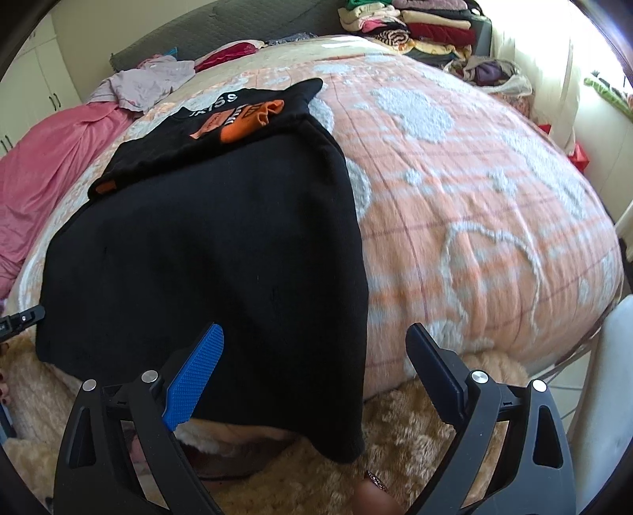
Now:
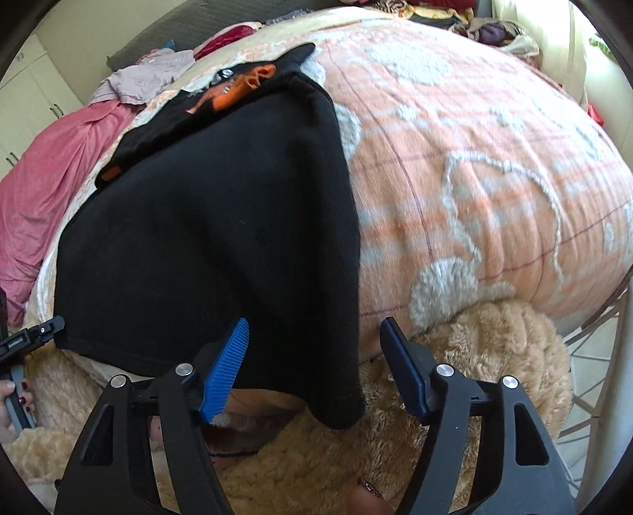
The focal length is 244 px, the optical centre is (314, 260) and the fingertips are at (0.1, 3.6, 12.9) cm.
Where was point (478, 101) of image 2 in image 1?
[477, 163]
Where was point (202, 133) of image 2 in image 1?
[207, 166]
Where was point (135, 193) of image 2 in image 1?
[134, 220]
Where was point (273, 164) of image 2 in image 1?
[285, 219]
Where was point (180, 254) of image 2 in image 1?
[185, 299]
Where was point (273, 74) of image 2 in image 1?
[281, 110]
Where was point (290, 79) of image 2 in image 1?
[301, 122]
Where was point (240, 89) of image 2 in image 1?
[249, 124]
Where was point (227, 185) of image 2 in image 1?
[238, 236]
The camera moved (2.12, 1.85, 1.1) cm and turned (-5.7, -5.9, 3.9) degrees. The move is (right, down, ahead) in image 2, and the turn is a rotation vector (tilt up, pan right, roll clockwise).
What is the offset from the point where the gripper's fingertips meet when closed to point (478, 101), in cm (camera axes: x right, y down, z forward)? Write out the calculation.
Same point in image 1: (477, 163)
Lens distortion: too large to triangulate
Depth: about 13.7 cm
Right of the camera: about 13.8 cm
Down from the camera: about -13.4 cm
From the fingertips = (right, down, depth) - fingertips = (13.8, -13.4, 13.7) - (0.1, 3.6, 12.9) = (13.7, -17.0, 0.8) cm
Is that point where the fingertips would close? no
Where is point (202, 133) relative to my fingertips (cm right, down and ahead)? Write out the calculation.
Same point in image 1: (207, 166)
Lens distortion: too large to triangulate
Depth: about 19.3 cm
Right of the camera: about -10.8 cm
Down from the camera: about -12.1 cm
From the fingertips = (right, down, depth) - fingertips = (-10.8, -12.1, 19.3) - (0.1, 3.6, 12.9) = (-10.9, -15.7, 6.4) cm
Is that point where the fingertips would close? no
